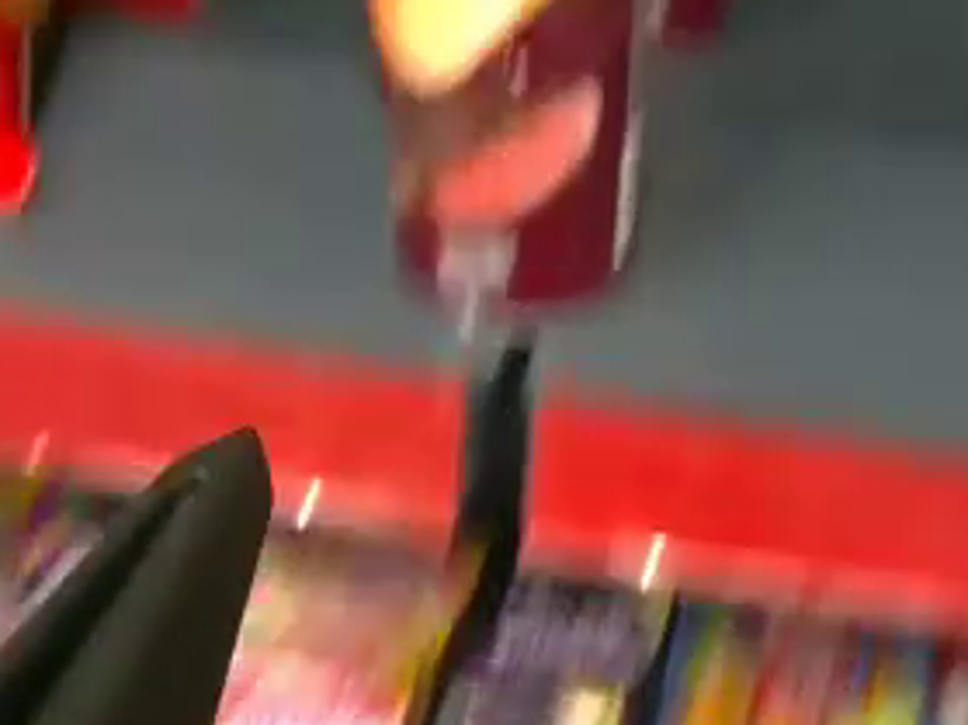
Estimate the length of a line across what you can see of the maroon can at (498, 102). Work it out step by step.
Real size ≈ 5.9 cm
Endpoints: (386, 102), (636, 102)
Apparent size = 636 - 386 = 250 px
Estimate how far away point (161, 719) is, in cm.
9.6
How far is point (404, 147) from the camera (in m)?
0.278
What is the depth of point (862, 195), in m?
0.354
